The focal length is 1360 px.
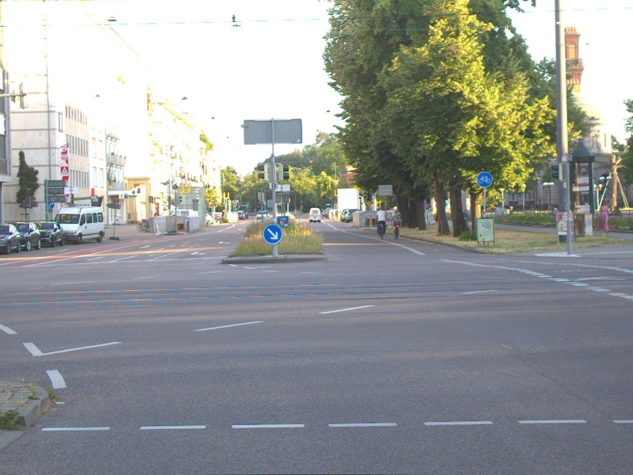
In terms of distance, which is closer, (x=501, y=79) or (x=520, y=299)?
(x=520, y=299)

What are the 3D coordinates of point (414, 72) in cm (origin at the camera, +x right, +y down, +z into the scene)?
(433, -723, 5982)

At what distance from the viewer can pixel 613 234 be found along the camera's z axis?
5858 cm

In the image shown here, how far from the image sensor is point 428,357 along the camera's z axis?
1454 centimetres

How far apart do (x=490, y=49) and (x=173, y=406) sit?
162ft

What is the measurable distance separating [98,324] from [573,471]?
1122cm

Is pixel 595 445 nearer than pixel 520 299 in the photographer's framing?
Yes

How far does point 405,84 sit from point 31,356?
169ft

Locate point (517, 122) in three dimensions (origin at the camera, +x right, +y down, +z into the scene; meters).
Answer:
(8.39, -4.76, 56.64)

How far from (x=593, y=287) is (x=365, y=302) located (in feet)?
15.6

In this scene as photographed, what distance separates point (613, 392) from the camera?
11.9 m

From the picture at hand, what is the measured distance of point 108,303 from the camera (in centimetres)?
2310

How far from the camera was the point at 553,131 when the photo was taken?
61084 mm

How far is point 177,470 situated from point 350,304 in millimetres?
13154

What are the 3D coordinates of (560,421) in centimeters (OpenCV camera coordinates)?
(185, 138, 1029)

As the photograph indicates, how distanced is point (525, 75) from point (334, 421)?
5160 cm

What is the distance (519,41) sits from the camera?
2679 inches

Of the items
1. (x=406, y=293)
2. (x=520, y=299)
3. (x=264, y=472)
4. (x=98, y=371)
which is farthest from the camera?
(x=406, y=293)

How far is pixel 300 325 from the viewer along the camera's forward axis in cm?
1815

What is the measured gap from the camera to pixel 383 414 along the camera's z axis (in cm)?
1070

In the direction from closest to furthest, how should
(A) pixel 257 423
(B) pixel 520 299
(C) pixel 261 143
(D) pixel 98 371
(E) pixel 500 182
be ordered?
(A) pixel 257 423
(D) pixel 98 371
(B) pixel 520 299
(C) pixel 261 143
(E) pixel 500 182

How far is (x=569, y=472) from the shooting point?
8.34 m

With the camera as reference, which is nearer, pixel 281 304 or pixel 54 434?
pixel 54 434
